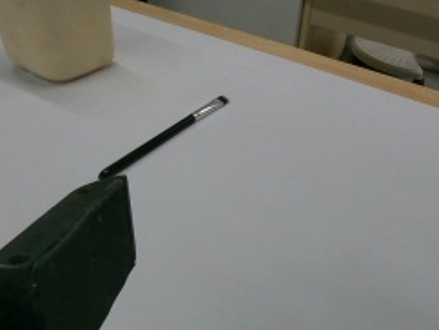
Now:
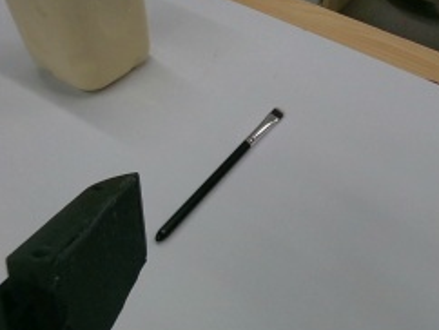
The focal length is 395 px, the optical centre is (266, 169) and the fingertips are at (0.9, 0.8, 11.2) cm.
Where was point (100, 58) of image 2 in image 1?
[67, 50]
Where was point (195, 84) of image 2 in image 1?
[152, 80]
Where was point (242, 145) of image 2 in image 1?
[187, 118]
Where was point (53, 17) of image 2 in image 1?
[28, 7]
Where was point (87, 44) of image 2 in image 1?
[56, 34]
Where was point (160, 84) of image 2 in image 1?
[121, 80]
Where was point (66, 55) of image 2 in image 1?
[36, 42]
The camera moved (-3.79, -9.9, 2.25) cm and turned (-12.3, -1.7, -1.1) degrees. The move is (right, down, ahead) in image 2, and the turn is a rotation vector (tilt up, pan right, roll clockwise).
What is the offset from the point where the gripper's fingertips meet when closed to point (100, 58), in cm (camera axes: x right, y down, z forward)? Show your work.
Match in image 1: (67, 50)
Lens distortion: small
With the camera's turn undone = (67, 50) rotated by (12.3, 1.7, 1.1) degrees = (67, -52)
Parallax in y = -52 − 58 = -110 px
Pixels from centre = -52 − 169 = -221 px
Depth = (focal length × move down − pixels from centre × move ahead) ÷ parallax = (395 × (-9.9) − (-221) × 2.25) ÷ (-110) = (-3910.5 − (-497.25)) ÷ (-110) = -3413.25 ÷ (-110) = 31.0 cm
Right of the camera = (x − centre x) × depth ÷ focal length = (100 − 266) × 31.0 ÷ 395 = -13.0 cm
Down from the camera = (y − centre y) × depth ÷ focal length = (58 − 169) × 31.0 ÷ 395 = -8.7 cm
Offset = (right, down, depth) − fingertips = (-13.0, -8.7, 31.0) − (0.9, 0.8, 11.2) = (-13.9, -9.5, 19.8) cm
Between the fingers? no
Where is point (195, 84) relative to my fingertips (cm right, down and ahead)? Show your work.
Match in image 1: (152, 80)
Lens distortion: small
With the camera's turn undone = (152, 80) rotated by (12.3, 1.7, 1.1) degrees = (159, -16)
Parallax in y = -16 − 84 = -100 px
Pixels from centre = -16 − 169 = -185 px
Depth = (focal length × move down − pixels from centre × move ahead) ÷ parallax = (395 × (-9.9) − (-185) × 2.25) ÷ (-100) = (-3910.5 − (-416.25)) ÷ (-100) = -3494.25 ÷ (-100) = 34.9 cm
Right of the camera = (x − centre x) × depth ÷ focal length = (195 − 266) × 34.9 ÷ 395 = -6.3 cm
Down from the camera = (y − centre y) × depth ÷ focal length = (84 − 169) × 34.9 ÷ 395 = -7.5 cm
Offset = (right, down, depth) − fingertips = (-6.3, -7.5, 34.9) − (0.9, 0.8, 11.2) = (-7.2, -8.3, 23.7) cm
Between the fingers? no
